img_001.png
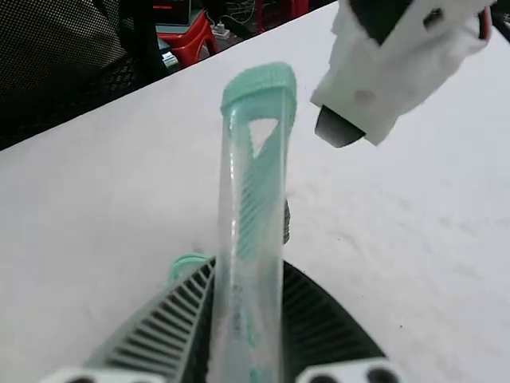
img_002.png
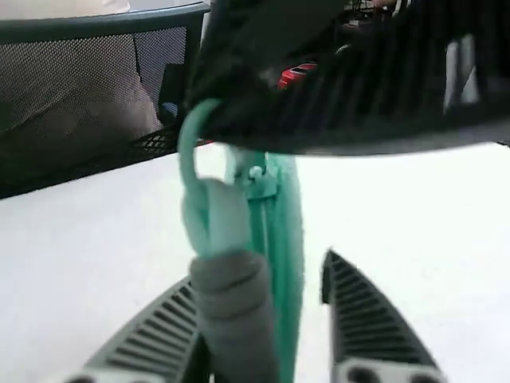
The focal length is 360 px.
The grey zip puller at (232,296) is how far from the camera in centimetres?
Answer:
8.1 cm.
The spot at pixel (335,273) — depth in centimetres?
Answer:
11.2 cm.
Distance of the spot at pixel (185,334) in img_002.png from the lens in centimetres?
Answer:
8.9 cm.
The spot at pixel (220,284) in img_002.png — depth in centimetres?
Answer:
8.0 cm.
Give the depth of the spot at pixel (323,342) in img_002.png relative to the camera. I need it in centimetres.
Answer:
30.8 cm.
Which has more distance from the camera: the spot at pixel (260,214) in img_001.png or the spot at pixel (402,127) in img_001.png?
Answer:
The spot at pixel (402,127) in img_001.png.
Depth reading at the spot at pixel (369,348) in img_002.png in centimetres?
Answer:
8.1 cm.
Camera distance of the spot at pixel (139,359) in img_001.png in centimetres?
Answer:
8.2 cm.
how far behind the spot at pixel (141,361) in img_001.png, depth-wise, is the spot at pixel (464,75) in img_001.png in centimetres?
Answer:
29.0 cm.
